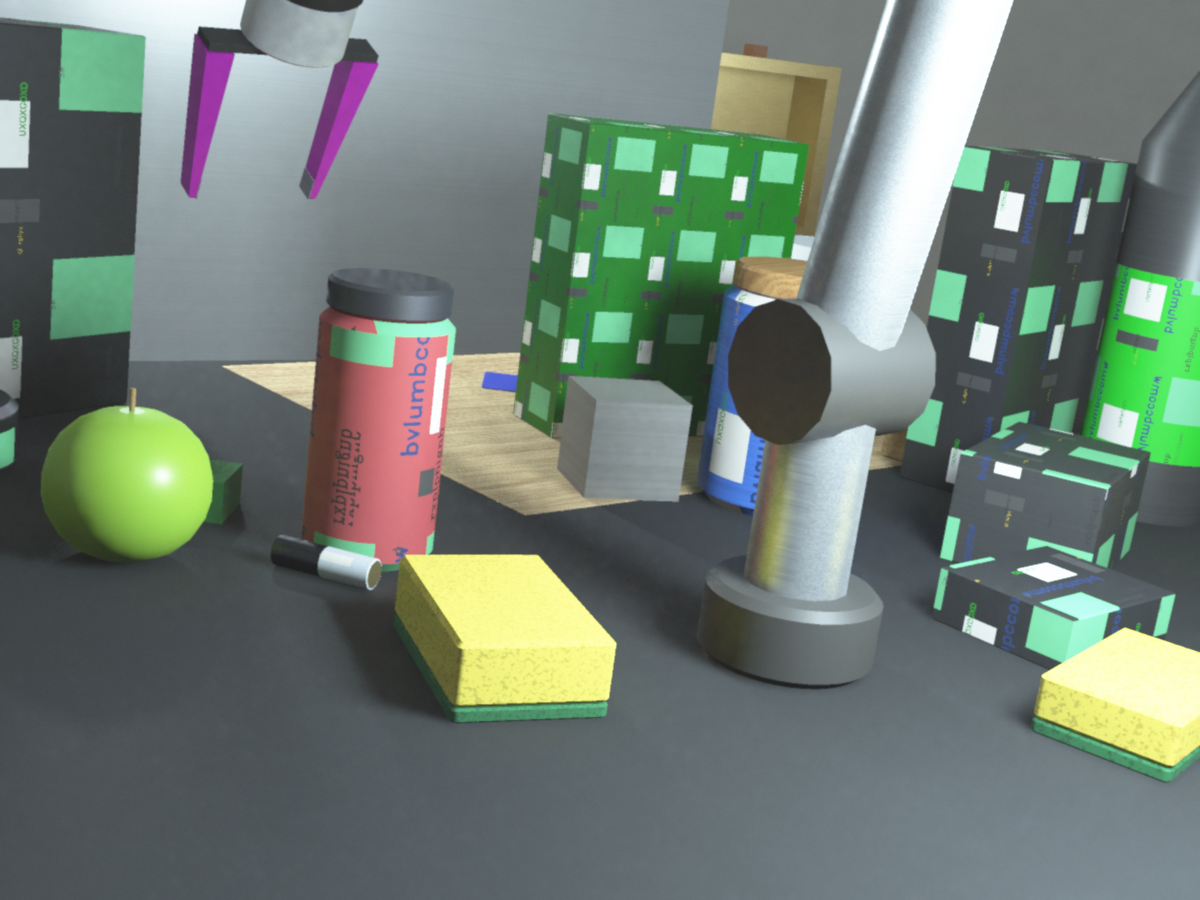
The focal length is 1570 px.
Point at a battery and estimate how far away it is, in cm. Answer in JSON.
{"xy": [326, 562], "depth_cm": 70.6}
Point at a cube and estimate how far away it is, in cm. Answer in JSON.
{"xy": [623, 439], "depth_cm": 88.5}
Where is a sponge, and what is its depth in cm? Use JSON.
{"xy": [502, 639], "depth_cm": 58.5}
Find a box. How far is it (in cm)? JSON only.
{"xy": [644, 253], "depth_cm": 100.2}
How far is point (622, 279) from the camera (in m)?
0.999
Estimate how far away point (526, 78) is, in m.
1.508
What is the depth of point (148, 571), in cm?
69.5
